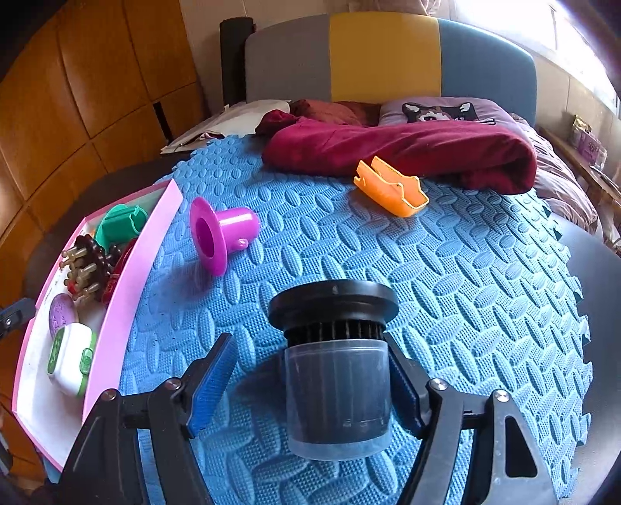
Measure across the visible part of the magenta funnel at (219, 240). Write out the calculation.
Physical size ≈ 4.7 cm
Edge pixels: (211, 275), (227, 209)
Apparent size = √((227 − 211)² + (275 − 209)²) = 68 px
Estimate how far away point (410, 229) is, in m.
0.175
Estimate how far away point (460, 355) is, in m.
0.110
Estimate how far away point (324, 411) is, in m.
0.074
